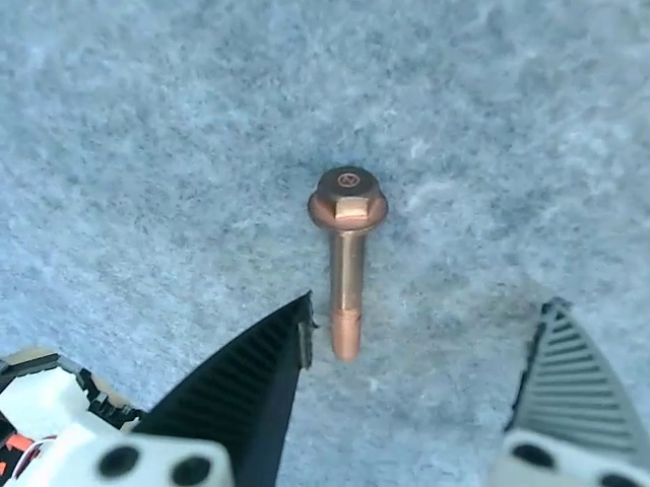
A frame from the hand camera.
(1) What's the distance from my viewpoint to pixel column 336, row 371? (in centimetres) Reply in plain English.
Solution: Its depth is about 17.1 centimeters.
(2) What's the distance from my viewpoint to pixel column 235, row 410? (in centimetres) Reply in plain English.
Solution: Its depth is about 9.2 centimeters.
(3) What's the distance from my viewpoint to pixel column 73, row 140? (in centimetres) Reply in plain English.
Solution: Its depth is about 14.0 centimeters.
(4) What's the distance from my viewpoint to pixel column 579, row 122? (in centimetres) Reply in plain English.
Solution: Its depth is about 10.0 centimeters.
